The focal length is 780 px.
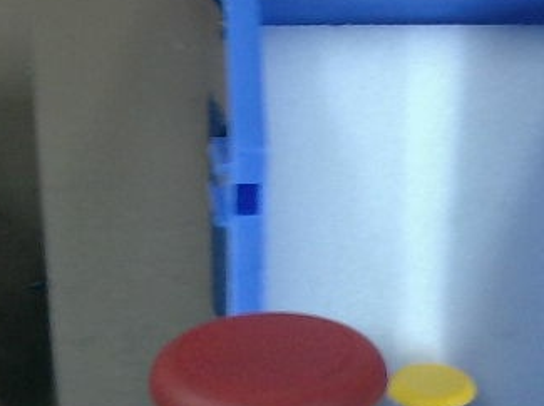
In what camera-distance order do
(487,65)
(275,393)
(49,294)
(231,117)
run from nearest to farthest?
(275,393), (231,117), (487,65), (49,294)

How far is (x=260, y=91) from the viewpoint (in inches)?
10.26

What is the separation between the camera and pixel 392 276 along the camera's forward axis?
0.375m

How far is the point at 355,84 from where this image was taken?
1.172 ft

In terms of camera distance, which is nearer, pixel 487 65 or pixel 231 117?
pixel 231 117

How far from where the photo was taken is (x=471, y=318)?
383 millimetres

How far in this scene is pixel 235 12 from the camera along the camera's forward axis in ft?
0.920

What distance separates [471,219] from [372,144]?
0.059 metres

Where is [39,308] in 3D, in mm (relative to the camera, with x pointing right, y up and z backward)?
(-118, -54, -389)

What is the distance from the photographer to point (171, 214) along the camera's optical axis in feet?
1.273

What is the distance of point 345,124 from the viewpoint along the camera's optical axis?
0.360 metres

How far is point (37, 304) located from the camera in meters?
0.388

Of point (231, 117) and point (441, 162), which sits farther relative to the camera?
point (441, 162)

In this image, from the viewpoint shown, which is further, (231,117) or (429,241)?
(429,241)

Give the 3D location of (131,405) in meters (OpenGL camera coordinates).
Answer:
(-0.074, -0.106, -0.404)

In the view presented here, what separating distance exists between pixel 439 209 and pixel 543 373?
0.098 meters

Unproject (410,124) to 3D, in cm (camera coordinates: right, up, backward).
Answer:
(6.3, 3.6, -36.3)

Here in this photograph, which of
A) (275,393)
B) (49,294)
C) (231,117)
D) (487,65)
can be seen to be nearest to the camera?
(275,393)

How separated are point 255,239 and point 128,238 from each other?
0.500 feet

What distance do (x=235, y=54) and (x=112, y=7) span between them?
0.405ft

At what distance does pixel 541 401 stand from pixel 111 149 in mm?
244

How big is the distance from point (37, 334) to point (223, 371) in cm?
28.3

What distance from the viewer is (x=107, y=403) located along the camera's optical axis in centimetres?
40.3
